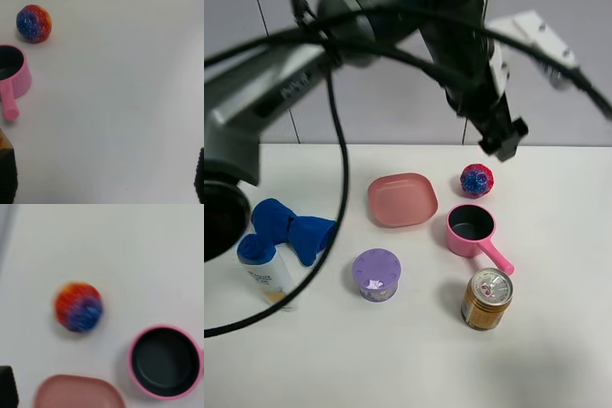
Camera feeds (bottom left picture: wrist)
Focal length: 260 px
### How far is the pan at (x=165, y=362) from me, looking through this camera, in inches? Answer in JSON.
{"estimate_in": 13.4}

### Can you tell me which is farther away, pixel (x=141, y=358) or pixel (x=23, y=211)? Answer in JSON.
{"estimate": "pixel (x=23, y=211)"}

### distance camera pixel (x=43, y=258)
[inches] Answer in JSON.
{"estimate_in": 16.1}

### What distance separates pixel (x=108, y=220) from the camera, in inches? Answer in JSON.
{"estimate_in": 15.6}

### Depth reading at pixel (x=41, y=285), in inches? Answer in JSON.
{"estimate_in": 15.9}

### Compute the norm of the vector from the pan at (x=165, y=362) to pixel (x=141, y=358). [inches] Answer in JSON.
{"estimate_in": 1.3}

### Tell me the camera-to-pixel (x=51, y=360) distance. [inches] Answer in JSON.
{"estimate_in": 15.1}

